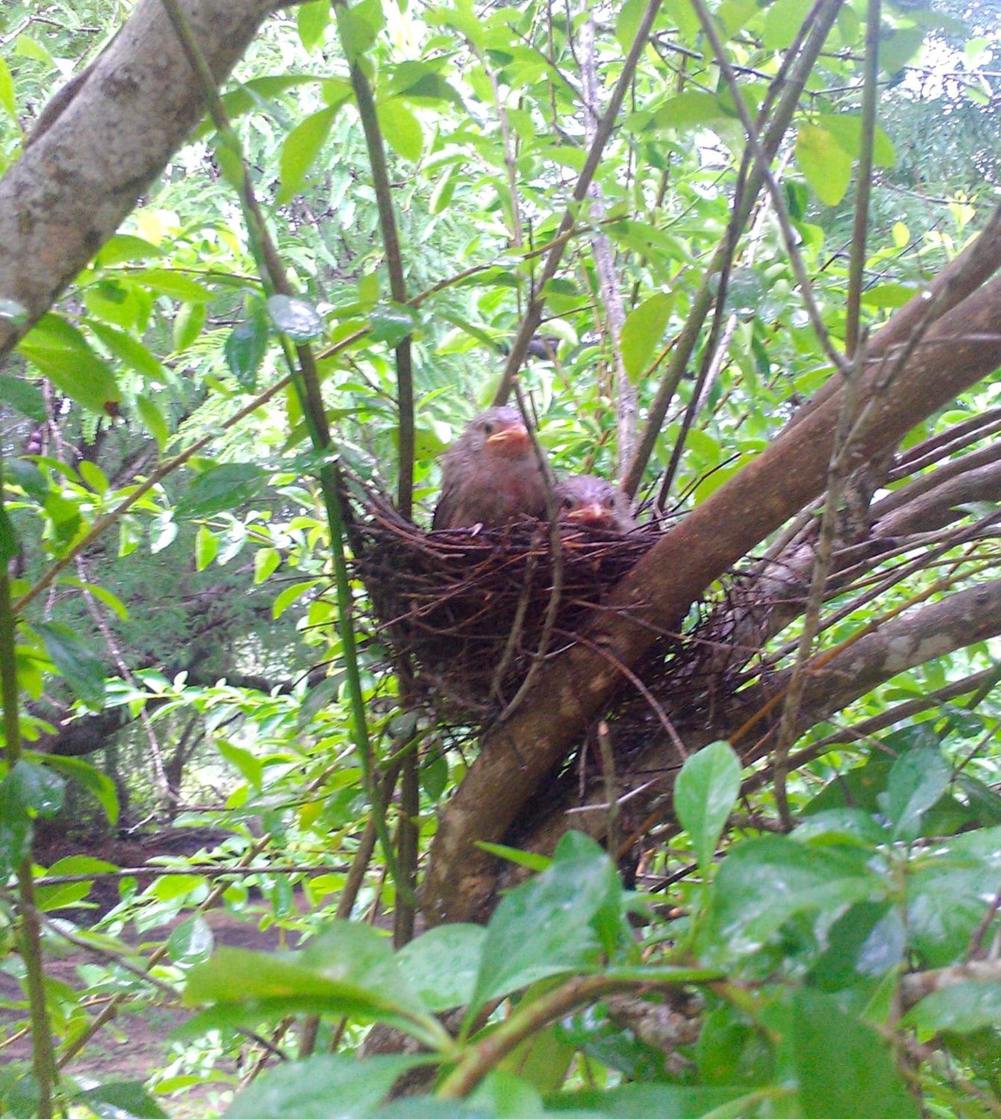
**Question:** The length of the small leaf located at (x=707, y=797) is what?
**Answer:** ~58 mm.

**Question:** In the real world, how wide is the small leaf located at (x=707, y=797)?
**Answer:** ~27 mm.

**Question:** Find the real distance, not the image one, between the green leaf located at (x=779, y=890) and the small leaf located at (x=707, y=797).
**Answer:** ~66 mm.

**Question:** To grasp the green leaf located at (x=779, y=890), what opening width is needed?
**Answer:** ~33 mm.

